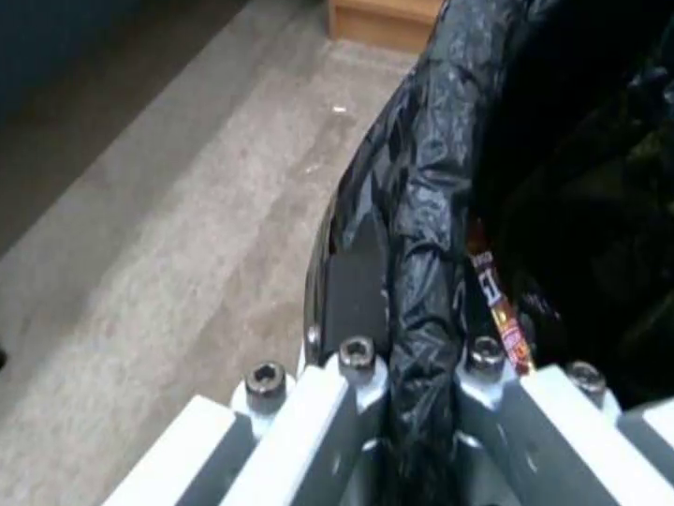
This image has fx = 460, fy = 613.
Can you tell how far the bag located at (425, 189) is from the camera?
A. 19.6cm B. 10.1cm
B
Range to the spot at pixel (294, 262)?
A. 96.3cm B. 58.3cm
B
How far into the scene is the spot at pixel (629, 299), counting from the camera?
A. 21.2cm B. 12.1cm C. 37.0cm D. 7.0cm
A
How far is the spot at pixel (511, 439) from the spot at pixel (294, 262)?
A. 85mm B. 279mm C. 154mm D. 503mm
D
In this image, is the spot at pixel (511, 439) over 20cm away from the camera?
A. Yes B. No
B
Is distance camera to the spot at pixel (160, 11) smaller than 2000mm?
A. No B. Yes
B
